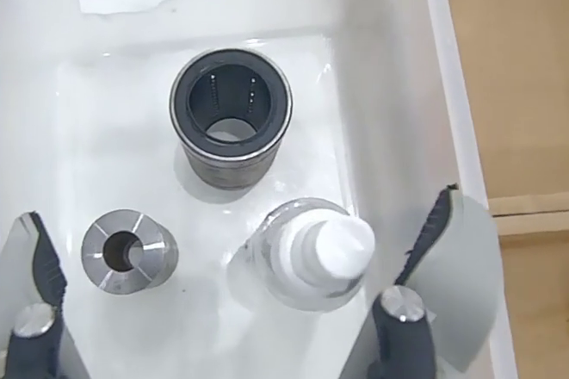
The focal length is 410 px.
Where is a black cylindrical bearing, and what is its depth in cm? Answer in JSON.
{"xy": [231, 102], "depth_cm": 21.5}
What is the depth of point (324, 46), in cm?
24.7
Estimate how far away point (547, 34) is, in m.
0.245
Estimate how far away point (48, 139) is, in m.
0.240
